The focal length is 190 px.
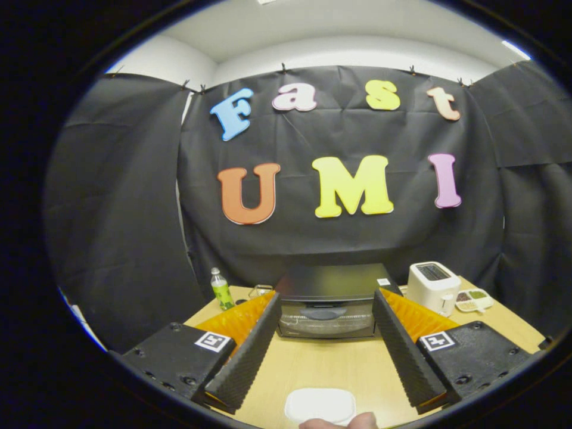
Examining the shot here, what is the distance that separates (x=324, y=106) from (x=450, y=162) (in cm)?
73.8

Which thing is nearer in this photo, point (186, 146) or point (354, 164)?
point (354, 164)

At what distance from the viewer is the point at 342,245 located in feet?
2.62

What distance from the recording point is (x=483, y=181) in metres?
0.60

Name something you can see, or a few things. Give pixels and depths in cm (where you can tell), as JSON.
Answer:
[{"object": "black toaster oven", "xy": [328, 296], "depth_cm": 41.8}, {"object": "white slot toaster", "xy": [434, 286], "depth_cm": 36.6}, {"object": "white rounded dish", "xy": [320, 405]}, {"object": "wooden table", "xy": [330, 363]}, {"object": "green-labelled bottle", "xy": [221, 289], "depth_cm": 61.8}, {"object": "person", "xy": [364, 422]}]

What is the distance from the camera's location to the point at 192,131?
3.124 ft

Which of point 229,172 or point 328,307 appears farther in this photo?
point 229,172

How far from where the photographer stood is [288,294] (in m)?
0.45

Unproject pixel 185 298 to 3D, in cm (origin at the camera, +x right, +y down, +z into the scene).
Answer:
(-58.3, 50.5, 83.9)

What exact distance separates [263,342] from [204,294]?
112.6cm

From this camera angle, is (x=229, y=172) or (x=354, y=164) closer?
(x=354, y=164)

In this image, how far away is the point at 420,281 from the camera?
0.43 metres

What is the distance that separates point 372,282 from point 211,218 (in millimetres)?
799

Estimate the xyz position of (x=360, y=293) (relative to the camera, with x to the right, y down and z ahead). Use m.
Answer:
(0.172, 0.223, 0.405)

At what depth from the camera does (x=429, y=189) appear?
0.70 metres

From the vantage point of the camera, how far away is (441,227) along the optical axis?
0.70 m

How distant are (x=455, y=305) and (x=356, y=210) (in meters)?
0.63

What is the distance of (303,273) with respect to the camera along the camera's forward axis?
60.0 cm
